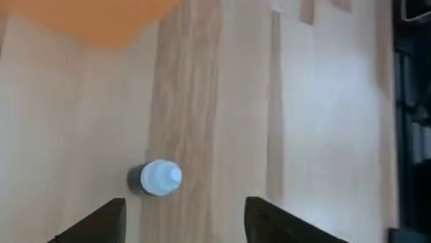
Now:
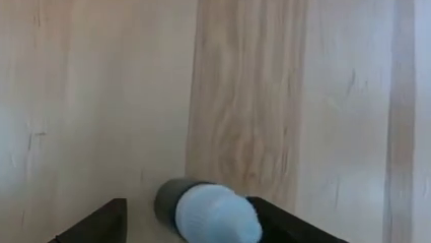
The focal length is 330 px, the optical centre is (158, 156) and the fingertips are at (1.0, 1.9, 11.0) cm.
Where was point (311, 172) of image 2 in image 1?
[221, 165]
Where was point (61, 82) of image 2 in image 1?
[75, 107]
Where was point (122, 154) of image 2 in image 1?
[108, 150]
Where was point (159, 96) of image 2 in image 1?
[131, 118]
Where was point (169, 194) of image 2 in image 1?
[136, 170]
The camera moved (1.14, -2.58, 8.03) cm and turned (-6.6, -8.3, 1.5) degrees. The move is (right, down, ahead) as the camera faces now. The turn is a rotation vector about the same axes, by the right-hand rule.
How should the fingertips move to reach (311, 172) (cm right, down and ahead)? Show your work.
Same point in image 1: (221, 165)
Lens distortion: small
Without the rotation = (221, 165) rotated by (6.6, 8.3, -1.5) degrees = (272, 124)
Disparity in y = 124 - 172 = -48 px
Pixels from centre = 124 - 156 = -32 px
Depth = (focal length × move down - pixels from centre × move ahead) / disparity = (330 × (-2.58) - (-32) × 8.03) / (-48) = (-851.4 - (-256.96)) / (-48) = -594.44 / (-48) = 12.4 cm
Right of the camera = (x - centre x) × depth / focal length = (311 - 158) × 12.4 / 330 = 5.7 cm
Down from the camera = (y - centre y) × depth / focal length = (172 - 156) × 12.4 / 330 = 0.6 cm
Offset = (right, down, depth) - fingertips = (5.7, 0.6, 12.4) - (1.0, 1.9, 11.0) = (4.7, -1.3, 1.4) cm
If I closed now, would that point be between the fingertips? no
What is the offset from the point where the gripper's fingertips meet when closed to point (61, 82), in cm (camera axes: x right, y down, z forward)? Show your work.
Same point in image 1: (75, 107)
Lens distortion: small
Without the rotation = (75, 107) rotated by (6.6, 8.3, -1.5) degrees = (121, 71)
Disparity in x = 121 - 61 = 60 px
Pixels from centre = 121 - 158 = -37 px
Depth = (focal length × move right - pixels from centre × move ahead) / disparity = (330 × 1.14 - (-37) × 8.03) / 60 = (376.2 - (-297.11)) / 60 = 673.31 / 60 = 11.2 cm
Right of the camera = (x - centre x) × depth / focal length = (61 - 158) × 11.2 / 330 = -3.3 cm
Down from the camera = (y - centre y) × depth / focal length = (82 - 156) × 11.2 / 330 = -2.5 cm
Offset = (right, down, depth) - fingertips = (-3.3, -2.5, 11.2) - (1.0, 1.9, 11.0) = (-4.3, -4.4, 0.2) cm
If I closed now, would that point be between the fingertips? no
